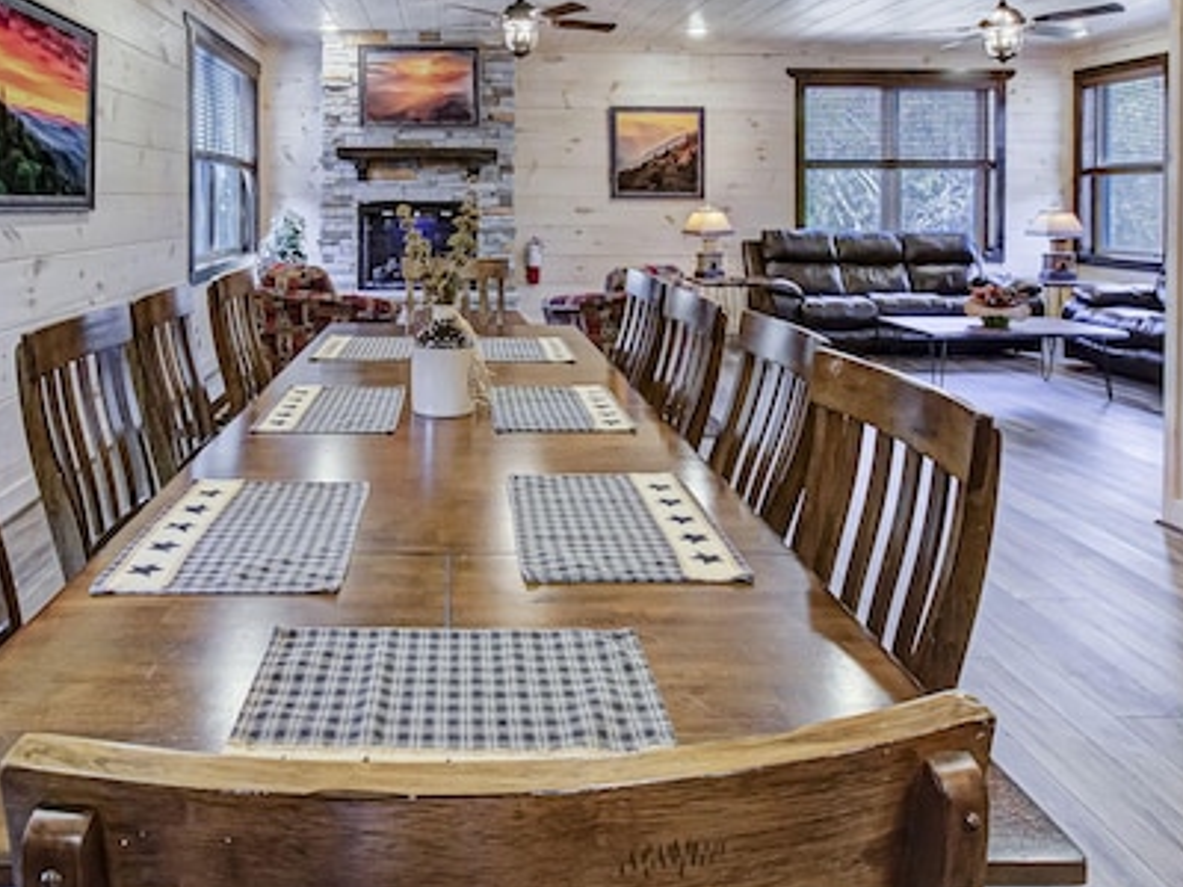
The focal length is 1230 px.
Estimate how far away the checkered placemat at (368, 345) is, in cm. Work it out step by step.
Opposite edges: (317, 347), (411, 347)
True span ≈ 27.0 cm
Span in pixels = 411 - 317 = 94 px
Depth = focal length * true span / span in pixels = 1230 * 27.0 / 94 = 353.3 cm
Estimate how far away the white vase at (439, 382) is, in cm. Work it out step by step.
Opposite edges: (443, 347), (443, 419)
True span ≈ 14.0 cm
Span in pixels = 419 - 347 = 72 px
Depth = focal length * true span / span in pixels = 1230 * 14.0 / 72 = 239.2 cm
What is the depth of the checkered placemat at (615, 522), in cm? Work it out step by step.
Opposite edges: (517, 565), (744, 562)
True span ≈ 29.3 cm
Span in pixels = sqrt((744 - 517)^2 + (565 - 562)^2) = 227 px
Depth = focal length * true span / span in pixels = 1230 * 29.3 / 227 = 158.8 cm
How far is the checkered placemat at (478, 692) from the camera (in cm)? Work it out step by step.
Opposite edges: (241, 703), (665, 703)
True span ≈ 36.8 cm
Span in pixels = 665 - 241 = 424 px
Depth = focal length * true span / span in pixels = 1230 * 36.8 / 424 = 106.8 cm
